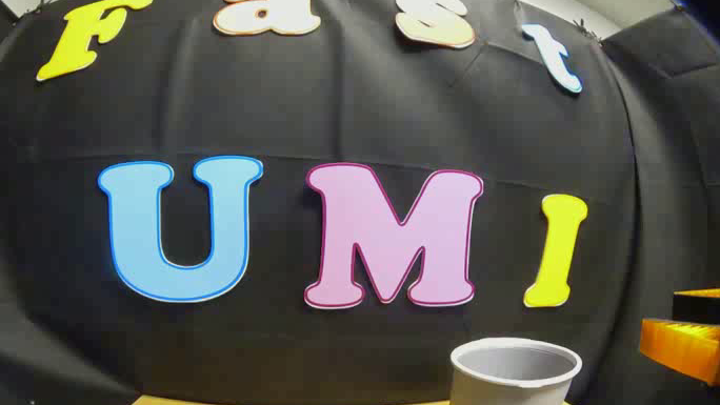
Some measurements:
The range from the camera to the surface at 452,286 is 25.9 in.
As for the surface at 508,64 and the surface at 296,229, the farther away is the surface at 508,64.
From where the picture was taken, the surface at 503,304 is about 26.9 in away.
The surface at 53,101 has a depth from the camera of 19.3 in.
